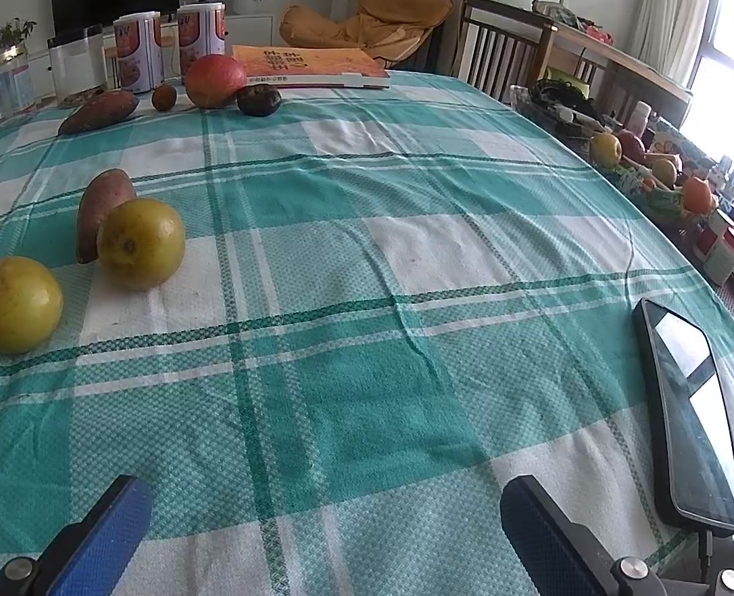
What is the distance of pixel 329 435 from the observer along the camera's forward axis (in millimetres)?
158

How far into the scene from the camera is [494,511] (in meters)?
0.144

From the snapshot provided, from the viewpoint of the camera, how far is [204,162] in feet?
1.020

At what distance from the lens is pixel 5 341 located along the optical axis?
141 millimetres

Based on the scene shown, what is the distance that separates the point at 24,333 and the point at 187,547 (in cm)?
12.6

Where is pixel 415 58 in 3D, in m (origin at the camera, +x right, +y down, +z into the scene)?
(0.318, -1.440, 2.187)

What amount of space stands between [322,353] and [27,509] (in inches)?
5.85

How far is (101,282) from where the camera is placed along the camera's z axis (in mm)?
201

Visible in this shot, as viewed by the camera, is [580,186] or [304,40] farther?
[304,40]

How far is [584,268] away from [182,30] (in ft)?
1.796

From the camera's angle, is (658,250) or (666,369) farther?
(658,250)

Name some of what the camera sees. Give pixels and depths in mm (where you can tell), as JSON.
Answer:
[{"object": "sweet potato", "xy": [101, 209]}, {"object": "orange book", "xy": [311, 67], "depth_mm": 500}, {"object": "dark fruit", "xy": [258, 98], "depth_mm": 388}, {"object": "cluttered side table", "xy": [655, 165], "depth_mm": 598}, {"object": "phone", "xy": [689, 421]}, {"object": "red apple", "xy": [216, 82], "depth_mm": 372}]

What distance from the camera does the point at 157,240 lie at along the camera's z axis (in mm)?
184

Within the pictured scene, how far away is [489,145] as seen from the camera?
42.5 cm

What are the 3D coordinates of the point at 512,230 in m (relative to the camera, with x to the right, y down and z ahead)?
(0.109, -0.053, 0.297)

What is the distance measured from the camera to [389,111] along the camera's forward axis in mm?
447

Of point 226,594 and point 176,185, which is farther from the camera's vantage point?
point 176,185

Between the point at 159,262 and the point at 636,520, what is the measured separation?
265 millimetres
